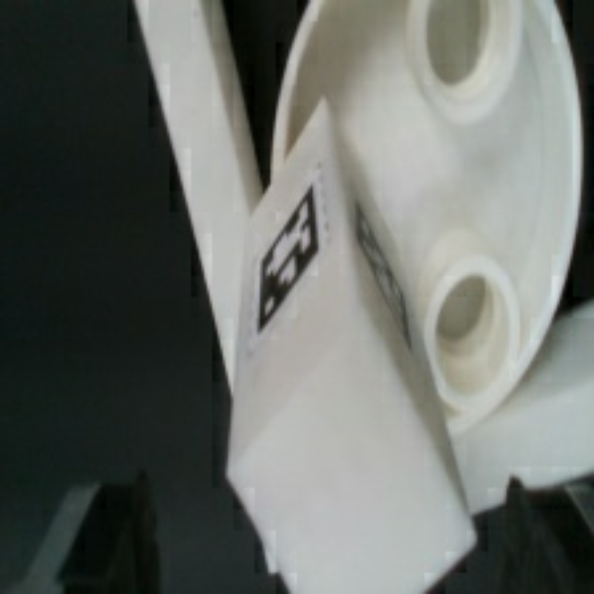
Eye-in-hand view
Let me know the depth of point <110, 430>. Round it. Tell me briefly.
In camera coordinates, point <110, 430> has a depth of 0.20 meters.

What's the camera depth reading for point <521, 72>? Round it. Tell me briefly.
The z-distance from the camera to point <521, 72> is 0.15 meters.

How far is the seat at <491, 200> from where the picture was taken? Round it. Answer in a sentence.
The distance between the camera and the seat at <491, 200> comes out to 0.16 meters.

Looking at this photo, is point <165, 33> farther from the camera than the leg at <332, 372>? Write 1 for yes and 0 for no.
1

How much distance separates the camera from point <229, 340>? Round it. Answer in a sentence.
From where the picture was taken, point <229, 340> is about 0.15 meters away.

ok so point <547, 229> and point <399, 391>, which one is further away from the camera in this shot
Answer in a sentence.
Comparing how far point <547, 229> and point <399, 391> are from the camera, the farther is point <547, 229>.

